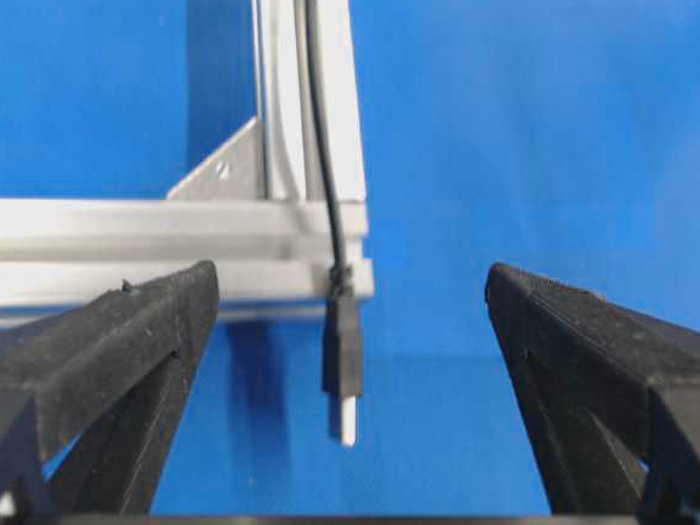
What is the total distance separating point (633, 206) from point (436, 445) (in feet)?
0.41

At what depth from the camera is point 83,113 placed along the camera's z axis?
253mm

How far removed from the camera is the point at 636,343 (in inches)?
3.87

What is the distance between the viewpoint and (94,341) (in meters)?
0.10

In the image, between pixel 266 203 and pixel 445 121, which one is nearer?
pixel 266 203

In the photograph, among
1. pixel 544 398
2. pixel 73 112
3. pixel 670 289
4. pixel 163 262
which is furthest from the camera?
pixel 670 289

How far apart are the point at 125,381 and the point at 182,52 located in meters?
0.19

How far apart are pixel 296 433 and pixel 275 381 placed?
0.056 feet

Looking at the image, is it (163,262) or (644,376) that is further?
(163,262)

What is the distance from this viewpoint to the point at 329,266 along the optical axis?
0.23 meters

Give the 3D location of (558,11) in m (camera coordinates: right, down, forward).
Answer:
(0.087, -0.104, 0.320)

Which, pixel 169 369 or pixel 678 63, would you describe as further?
pixel 678 63

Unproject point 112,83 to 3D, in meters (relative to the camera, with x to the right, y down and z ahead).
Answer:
(-0.080, -0.061, 0.259)

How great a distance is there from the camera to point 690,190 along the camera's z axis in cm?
30.3

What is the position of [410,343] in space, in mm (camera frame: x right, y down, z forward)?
(20, 27, 253)

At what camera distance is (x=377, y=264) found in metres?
0.26

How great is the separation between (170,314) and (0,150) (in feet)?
0.49

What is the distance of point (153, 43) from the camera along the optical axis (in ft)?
0.88

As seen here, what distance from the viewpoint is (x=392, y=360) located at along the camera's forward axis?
25.0 centimetres

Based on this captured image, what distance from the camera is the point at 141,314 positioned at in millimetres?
111

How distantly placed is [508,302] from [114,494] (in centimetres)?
7.3

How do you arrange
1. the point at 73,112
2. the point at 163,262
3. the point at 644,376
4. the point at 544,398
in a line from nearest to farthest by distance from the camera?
the point at 644,376 → the point at 544,398 → the point at 163,262 → the point at 73,112
